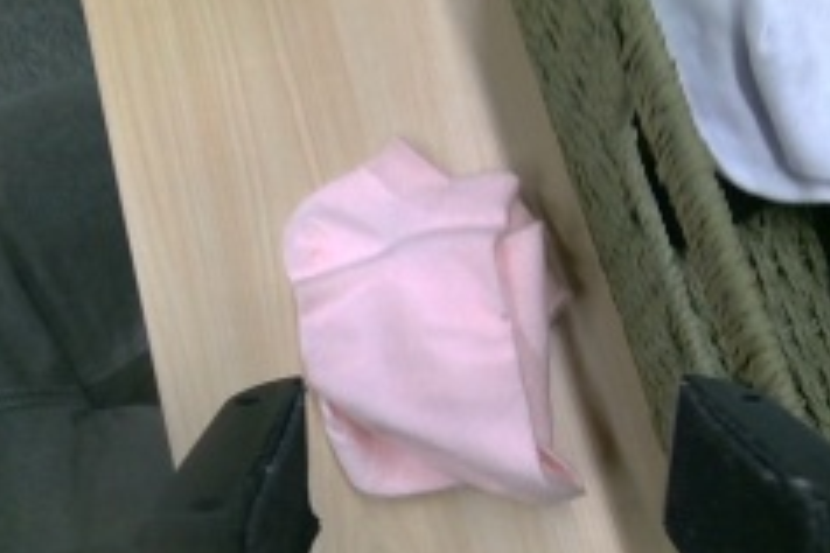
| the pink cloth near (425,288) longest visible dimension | 5.4 inches |
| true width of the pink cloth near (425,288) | 3.7 inches |
